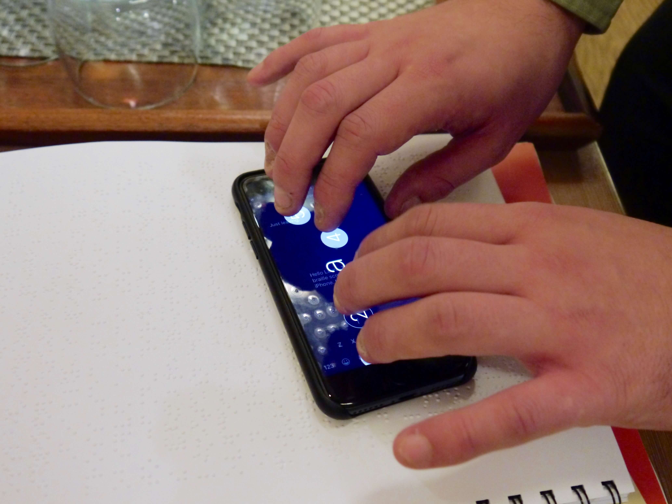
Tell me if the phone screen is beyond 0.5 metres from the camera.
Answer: No.
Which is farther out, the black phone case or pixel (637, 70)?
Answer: pixel (637, 70)
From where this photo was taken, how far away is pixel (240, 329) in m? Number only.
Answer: 0.340
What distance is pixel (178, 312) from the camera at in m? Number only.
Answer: 0.342
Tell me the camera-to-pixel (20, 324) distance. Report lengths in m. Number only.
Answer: 0.332
